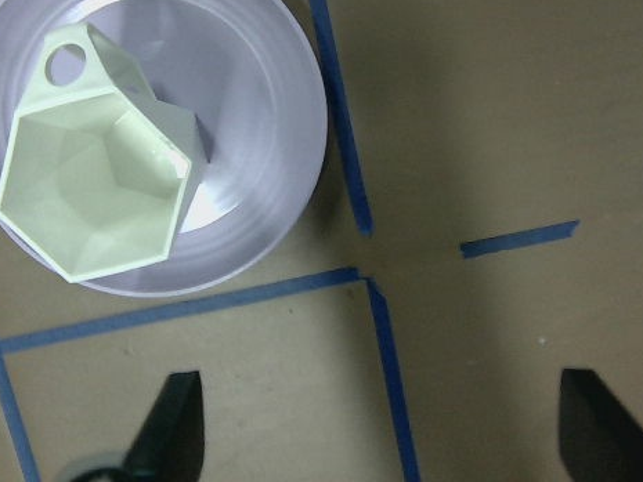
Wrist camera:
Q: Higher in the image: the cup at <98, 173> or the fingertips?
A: the cup at <98, 173>
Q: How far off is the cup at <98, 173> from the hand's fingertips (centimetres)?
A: ~25.5cm
